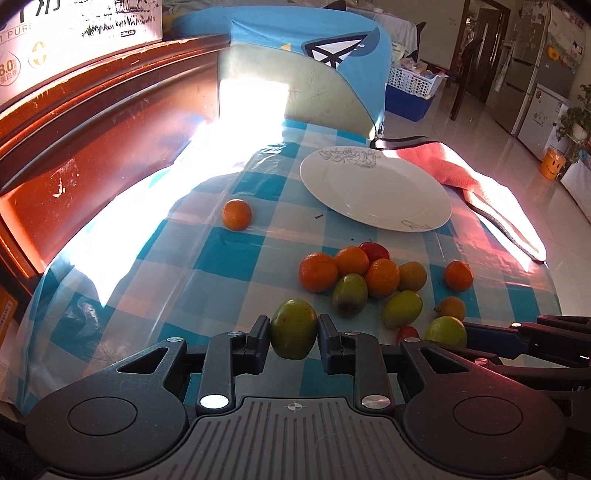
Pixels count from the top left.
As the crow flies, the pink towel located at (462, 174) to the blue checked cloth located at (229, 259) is 0.356 m.
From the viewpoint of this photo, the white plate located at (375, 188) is 0.348 m away.
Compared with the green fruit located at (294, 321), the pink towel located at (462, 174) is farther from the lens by 0.216 m.
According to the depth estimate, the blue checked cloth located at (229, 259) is 0.249 m from the camera.
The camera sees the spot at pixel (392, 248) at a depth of 0.275 m.
